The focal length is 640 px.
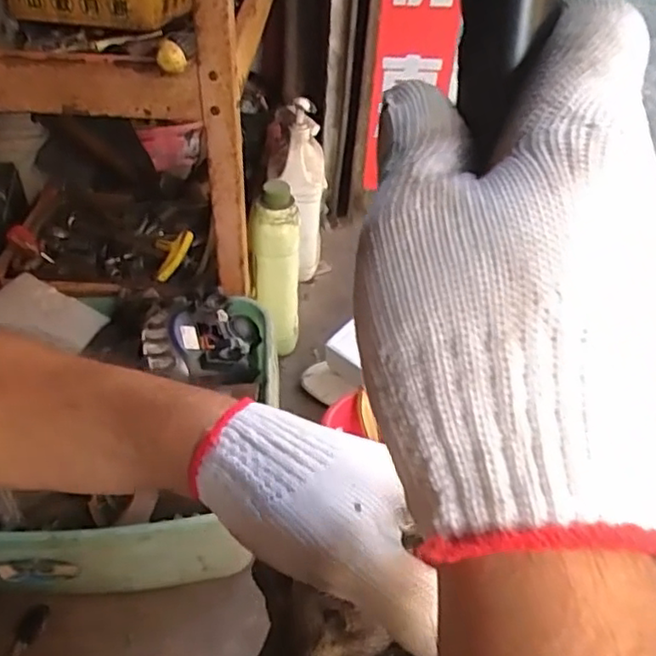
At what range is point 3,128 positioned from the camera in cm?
110.1

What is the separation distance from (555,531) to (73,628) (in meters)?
0.703

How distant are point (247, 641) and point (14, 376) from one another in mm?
481

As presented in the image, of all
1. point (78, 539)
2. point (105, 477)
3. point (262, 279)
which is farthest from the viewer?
point (262, 279)

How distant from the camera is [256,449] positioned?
250mm

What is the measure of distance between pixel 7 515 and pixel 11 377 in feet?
1.421

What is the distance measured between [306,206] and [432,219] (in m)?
0.909

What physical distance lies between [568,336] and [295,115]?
100.2 cm

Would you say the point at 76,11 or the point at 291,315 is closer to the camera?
the point at 76,11

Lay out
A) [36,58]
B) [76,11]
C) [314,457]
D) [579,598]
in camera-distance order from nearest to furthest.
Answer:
[579,598] → [314,457] → [36,58] → [76,11]

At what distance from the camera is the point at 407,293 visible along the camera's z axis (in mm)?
135

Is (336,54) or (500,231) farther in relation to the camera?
(336,54)

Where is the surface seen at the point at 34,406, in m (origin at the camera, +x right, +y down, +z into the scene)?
(-0.133, 0.036, 0.285)

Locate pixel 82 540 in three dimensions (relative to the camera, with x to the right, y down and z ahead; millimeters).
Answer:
(-223, 192, 573)

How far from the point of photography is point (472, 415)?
4.96 inches

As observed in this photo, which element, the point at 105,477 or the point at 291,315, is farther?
the point at 291,315

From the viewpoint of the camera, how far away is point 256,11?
2.643ft

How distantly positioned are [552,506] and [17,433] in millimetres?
247

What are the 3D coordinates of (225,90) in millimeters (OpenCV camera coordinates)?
(-105, -242, 649)

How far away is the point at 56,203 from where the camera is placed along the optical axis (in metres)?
1.001

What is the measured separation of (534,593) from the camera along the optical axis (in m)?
0.116

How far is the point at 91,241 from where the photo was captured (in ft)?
3.184

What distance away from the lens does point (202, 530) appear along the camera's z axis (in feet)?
1.960
